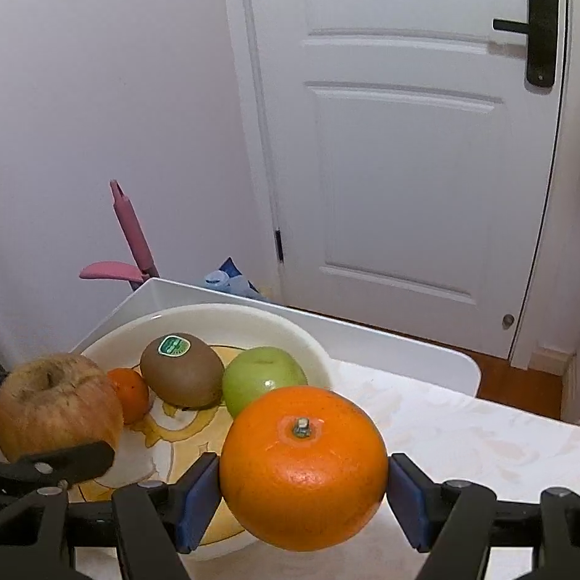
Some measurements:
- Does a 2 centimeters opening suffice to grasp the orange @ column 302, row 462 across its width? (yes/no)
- no
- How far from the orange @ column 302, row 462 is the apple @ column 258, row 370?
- around 14.7 centimeters
